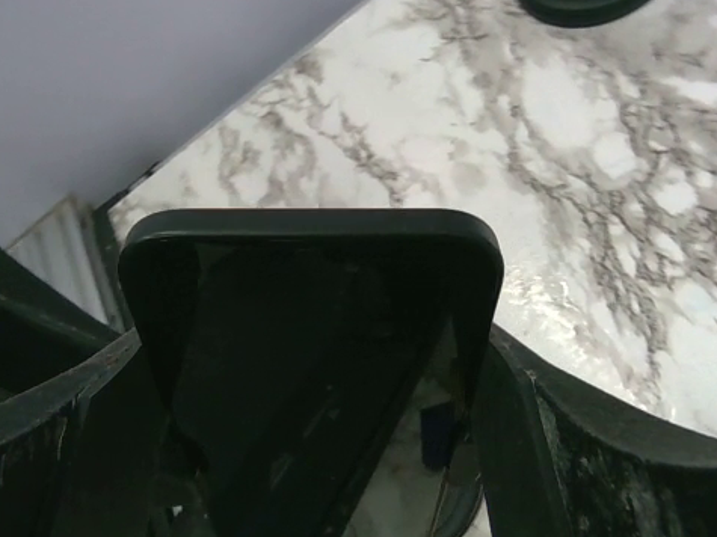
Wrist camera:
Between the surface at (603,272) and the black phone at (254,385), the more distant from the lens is the surface at (603,272).
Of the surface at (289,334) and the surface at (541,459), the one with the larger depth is the surface at (289,334).
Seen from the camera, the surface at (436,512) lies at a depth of 183 mm.
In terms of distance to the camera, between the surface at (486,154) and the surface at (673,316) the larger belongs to the surface at (486,154).
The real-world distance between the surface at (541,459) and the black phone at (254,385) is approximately 64 mm.
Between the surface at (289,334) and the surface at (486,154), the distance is 320 mm.
